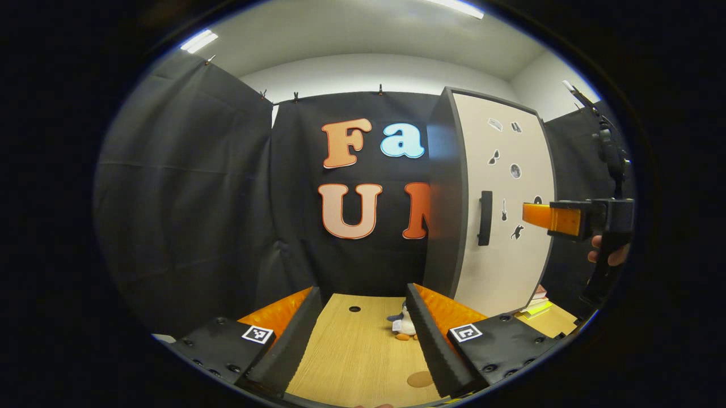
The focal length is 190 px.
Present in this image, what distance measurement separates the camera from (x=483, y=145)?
375mm

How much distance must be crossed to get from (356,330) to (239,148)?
3.537 feet

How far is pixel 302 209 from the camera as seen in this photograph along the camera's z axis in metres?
0.973

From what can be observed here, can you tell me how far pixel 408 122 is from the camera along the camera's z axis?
3.087 feet

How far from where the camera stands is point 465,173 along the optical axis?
1.308ft

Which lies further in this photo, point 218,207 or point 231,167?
point 231,167

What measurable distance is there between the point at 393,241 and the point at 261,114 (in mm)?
1144

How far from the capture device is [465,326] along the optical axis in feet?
0.215

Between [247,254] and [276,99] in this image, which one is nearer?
[247,254]

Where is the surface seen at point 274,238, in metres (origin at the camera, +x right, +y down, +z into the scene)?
(-0.475, 0.195, 0.906)

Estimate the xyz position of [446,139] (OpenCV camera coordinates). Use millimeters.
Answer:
(270, -244, 496)

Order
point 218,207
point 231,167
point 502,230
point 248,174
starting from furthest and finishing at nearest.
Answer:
point 248,174 → point 231,167 → point 218,207 → point 502,230

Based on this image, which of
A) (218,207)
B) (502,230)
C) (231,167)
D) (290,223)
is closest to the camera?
(502,230)

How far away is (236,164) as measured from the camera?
2.258 feet

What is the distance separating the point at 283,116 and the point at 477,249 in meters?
1.288

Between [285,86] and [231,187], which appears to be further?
[285,86]

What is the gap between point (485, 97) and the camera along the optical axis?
0.367 m

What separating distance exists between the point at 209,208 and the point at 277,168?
0.498 metres

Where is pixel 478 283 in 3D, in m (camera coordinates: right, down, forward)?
(0.333, 0.246, 0.391)

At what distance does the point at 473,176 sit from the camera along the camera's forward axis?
0.389 m

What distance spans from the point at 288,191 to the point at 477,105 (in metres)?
0.972

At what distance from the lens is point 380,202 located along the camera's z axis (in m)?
0.910

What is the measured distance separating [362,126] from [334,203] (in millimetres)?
531
